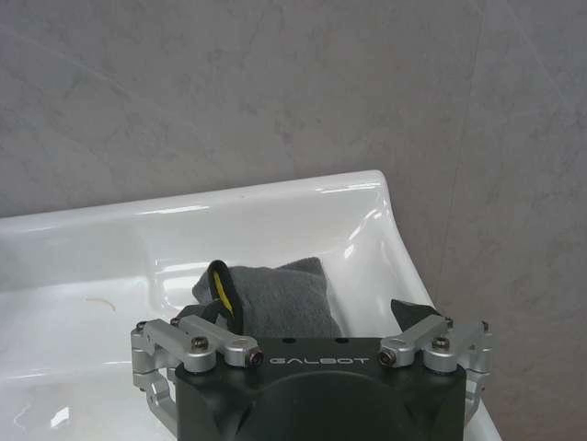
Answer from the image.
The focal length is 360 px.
ok so the surface at (x=451, y=308) and the surface at (x=322, y=227), which one is further away from the camera in this shot The surface at (x=451, y=308)
ok so the surface at (x=492, y=29) and the surface at (x=84, y=258), which one is further away from the camera in this shot The surface at (x=84, y=258)
the depth at the surface at (x=362, y=79) (metres)? 0.288m
depth from camera for the surface at (x=257, y=102)
I need it in metres. 0.290m
Depth reading at the surface at (x=386, y=227) (metres)? 0.293m
